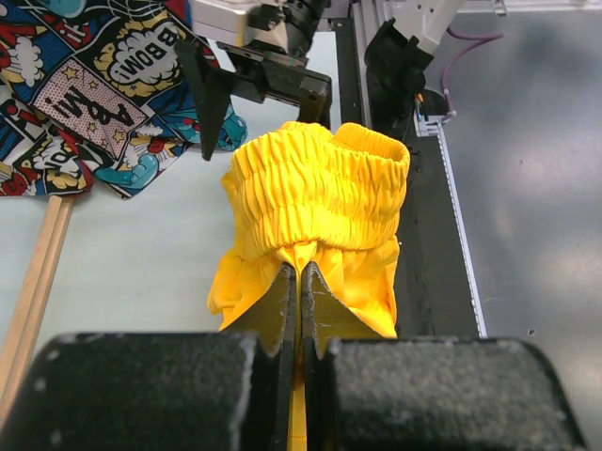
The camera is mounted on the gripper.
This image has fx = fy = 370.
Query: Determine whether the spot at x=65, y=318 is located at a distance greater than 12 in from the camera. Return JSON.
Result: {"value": true}
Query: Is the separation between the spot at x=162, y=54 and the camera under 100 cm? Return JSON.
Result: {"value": true}
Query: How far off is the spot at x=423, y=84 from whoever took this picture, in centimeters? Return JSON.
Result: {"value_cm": 53.2}
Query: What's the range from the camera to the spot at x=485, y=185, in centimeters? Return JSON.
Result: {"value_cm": 56.6}
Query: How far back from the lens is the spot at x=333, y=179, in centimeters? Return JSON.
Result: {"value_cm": 16.2}
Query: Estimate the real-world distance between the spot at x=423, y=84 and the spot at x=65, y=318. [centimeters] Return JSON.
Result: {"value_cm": 60.1}
